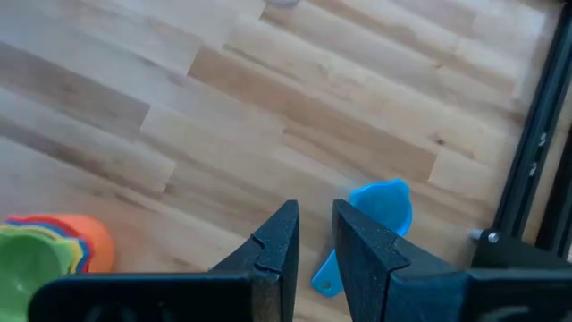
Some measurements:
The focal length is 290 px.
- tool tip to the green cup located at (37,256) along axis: 9.1 centimeters.
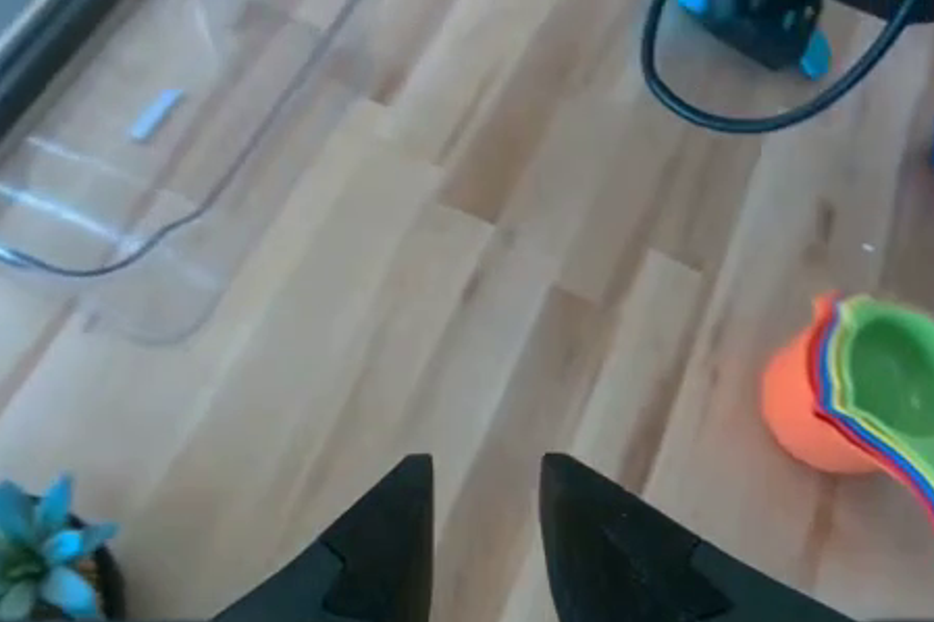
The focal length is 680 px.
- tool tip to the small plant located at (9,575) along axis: 9.3 centimeters.
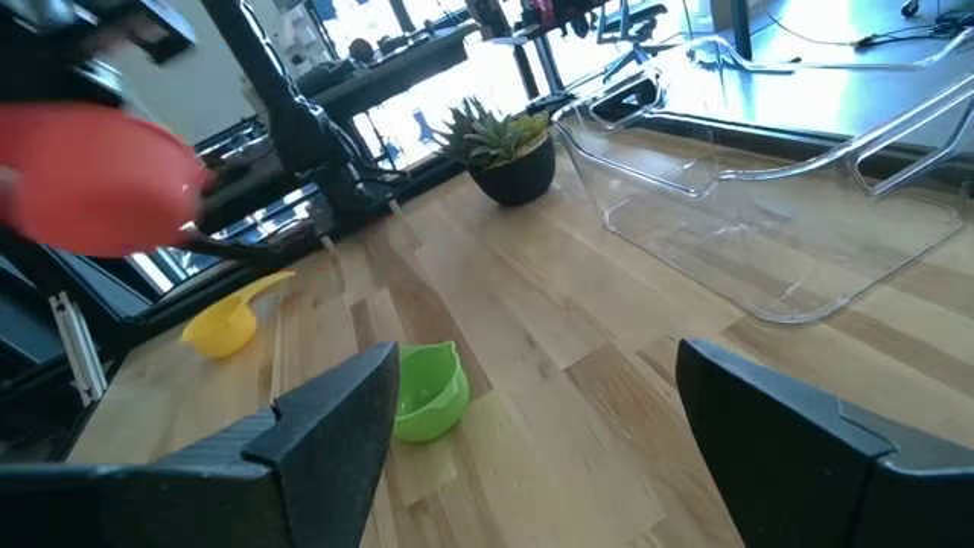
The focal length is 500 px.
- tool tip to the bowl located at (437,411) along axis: 15.7 centimeters.
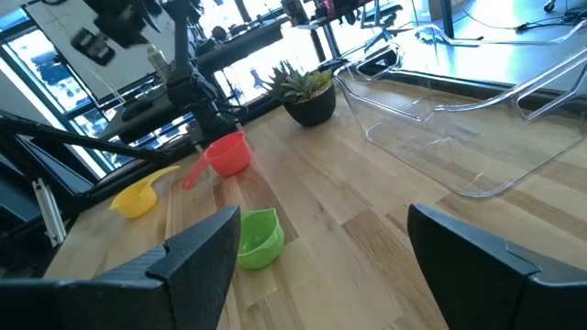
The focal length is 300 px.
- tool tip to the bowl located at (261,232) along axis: 20.7 centimeters.
